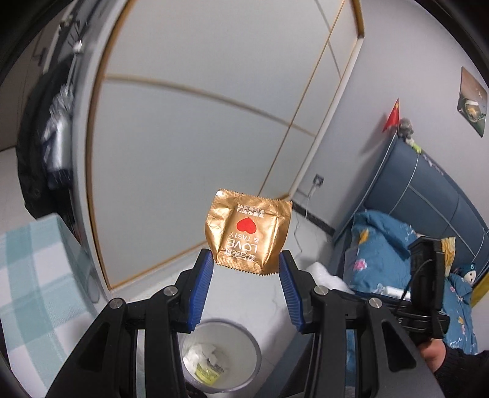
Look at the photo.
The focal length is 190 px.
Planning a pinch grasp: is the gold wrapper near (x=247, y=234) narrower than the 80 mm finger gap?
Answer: Yes
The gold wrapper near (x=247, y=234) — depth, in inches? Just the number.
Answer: 4.6
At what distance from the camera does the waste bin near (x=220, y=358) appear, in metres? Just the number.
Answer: 0.458
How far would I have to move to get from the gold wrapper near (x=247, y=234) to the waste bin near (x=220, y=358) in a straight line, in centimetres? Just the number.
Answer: 57.6
